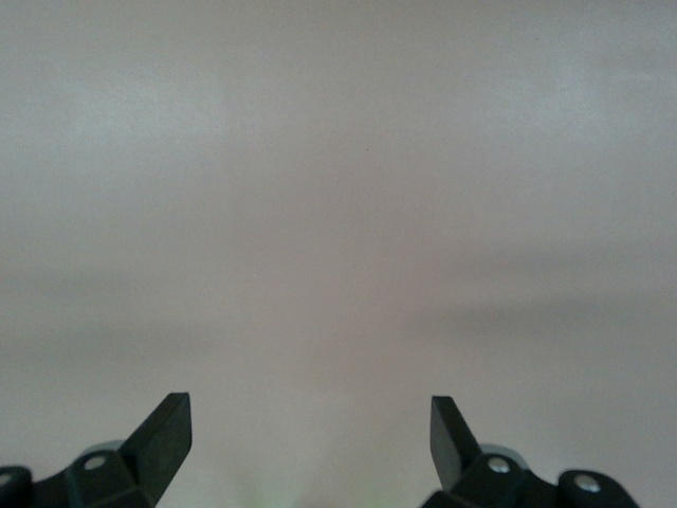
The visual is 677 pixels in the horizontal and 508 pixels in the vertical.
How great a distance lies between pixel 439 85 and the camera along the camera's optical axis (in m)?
0.489

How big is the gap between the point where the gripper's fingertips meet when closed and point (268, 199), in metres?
0.391

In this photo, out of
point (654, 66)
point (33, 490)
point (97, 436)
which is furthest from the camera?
point (97, 436)

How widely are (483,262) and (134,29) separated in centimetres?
51.7

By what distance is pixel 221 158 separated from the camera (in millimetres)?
513

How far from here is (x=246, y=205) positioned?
0.525 m

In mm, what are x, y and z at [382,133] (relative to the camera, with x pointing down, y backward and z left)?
(-150, -503, -51)

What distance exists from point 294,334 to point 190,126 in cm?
30.1

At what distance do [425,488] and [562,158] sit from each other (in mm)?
504

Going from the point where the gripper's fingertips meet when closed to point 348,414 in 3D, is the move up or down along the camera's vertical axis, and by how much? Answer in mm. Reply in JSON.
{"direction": "down", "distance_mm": 168}

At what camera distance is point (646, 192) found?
1.674 ft

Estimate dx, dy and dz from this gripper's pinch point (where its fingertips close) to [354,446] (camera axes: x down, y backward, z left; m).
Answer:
(0.219, -0.434, -0.031)

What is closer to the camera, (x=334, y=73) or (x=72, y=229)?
(x=334, y=73)

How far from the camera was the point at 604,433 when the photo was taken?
58.1 centimetres

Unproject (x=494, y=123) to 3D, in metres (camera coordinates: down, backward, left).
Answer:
(-0.162, -0.497, -0.187)

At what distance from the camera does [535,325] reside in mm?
552

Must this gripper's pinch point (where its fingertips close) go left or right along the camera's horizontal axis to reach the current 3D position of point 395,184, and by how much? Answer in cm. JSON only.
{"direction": "right", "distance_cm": 7.9}

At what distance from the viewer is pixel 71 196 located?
527 mm

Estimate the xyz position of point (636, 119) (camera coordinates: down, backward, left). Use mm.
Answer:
(-166, -492, -358)

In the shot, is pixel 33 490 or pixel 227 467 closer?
pixel 33 490

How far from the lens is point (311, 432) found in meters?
0.594

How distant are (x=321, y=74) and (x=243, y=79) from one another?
3.69 inches

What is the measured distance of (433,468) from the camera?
0.602 metres

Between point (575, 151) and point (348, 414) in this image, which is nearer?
point (575, 151)

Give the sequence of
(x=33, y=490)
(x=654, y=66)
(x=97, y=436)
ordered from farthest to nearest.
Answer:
(x=97, y=436) > (x=654, y=66) > (x=33, y=490)

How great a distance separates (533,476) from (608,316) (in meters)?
0.537

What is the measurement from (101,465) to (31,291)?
578 millimetres
